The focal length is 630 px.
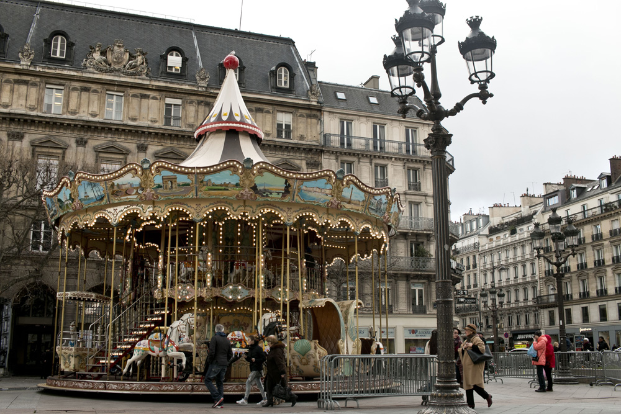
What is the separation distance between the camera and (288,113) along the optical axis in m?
36.7

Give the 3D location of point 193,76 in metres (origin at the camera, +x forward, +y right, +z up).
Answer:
(35.44, -6.62, 7.41)

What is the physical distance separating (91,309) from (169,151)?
43.5 feet

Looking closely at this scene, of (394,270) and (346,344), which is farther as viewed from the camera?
(394,270)

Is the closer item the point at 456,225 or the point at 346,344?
the point at 346,344

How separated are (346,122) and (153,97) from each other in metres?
12.1

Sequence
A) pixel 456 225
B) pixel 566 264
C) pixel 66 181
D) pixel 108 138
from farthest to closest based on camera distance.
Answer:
pixel 566 264
pixel 456 225
pixel 108 138
pixel 66 181

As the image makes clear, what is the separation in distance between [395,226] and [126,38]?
23964mm

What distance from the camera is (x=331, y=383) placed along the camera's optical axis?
40.1 ft

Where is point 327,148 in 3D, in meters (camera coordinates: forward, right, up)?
(37.09, 1.01, 3.45)

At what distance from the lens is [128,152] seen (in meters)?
32.8

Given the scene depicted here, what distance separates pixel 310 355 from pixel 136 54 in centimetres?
2445

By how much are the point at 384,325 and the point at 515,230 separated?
1387 inches

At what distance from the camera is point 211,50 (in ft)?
123

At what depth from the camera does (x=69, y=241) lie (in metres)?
18.3

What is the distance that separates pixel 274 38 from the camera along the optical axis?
132ft

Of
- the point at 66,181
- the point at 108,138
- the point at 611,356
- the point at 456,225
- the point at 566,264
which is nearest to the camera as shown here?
the point at 66,181

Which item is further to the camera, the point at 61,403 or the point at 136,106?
the point at 136,106

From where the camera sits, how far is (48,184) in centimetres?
2523

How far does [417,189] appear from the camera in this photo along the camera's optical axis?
3997 cm

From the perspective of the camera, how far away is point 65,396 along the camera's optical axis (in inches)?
574

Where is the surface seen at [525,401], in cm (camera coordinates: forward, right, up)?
(1384, 475, -431)

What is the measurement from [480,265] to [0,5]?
192ft
